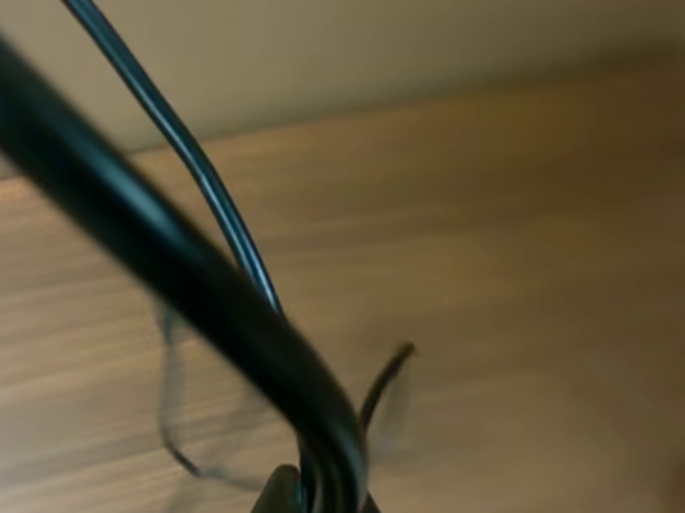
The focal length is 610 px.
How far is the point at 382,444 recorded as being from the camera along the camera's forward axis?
15.78 inches

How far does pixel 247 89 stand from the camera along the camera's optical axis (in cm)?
47.6

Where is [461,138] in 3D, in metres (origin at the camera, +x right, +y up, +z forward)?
(0.102, 0.102, 0.534)

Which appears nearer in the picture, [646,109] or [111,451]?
[111,451]

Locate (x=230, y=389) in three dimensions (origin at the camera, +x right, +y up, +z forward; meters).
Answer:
(-0.076, -0.090, 0.408)

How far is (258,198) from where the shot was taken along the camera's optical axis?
0.483 meters

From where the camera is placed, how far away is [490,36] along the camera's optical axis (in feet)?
1.665

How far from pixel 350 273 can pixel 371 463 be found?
0.455ft

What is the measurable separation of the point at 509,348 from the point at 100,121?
35.0 cm

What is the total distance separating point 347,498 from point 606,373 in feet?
1.390

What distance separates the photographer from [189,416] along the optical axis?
0.396 m

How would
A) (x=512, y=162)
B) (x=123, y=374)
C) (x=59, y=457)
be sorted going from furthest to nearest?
(x=512, y=162) > (x=123, y=374) > (x=59, y=457)

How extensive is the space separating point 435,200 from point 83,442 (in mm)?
315

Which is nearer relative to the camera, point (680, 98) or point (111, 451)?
point (111, 451)

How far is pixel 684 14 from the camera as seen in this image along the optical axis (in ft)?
1.819

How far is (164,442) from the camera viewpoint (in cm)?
38.6

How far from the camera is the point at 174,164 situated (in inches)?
19.29

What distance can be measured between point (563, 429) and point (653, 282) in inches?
5.86

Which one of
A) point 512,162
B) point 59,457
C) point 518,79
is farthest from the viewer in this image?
point 518,79

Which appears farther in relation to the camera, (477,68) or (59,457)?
(477,68)

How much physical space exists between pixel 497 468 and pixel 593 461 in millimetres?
67

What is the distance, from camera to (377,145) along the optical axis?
20.51 inches

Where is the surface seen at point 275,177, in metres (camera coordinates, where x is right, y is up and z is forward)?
(-0.055, 0.064, 0.494)
